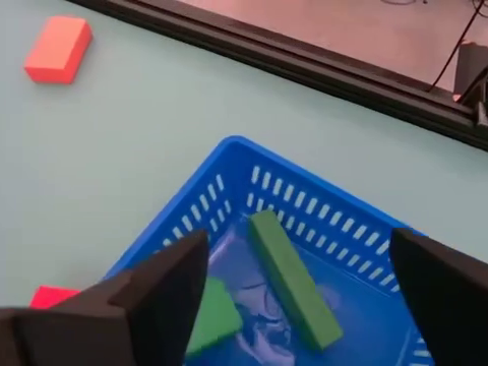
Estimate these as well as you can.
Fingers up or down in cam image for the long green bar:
down
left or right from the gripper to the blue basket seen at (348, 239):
right
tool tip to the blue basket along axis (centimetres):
5.8
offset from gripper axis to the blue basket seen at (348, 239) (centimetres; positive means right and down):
3.2, 3.3
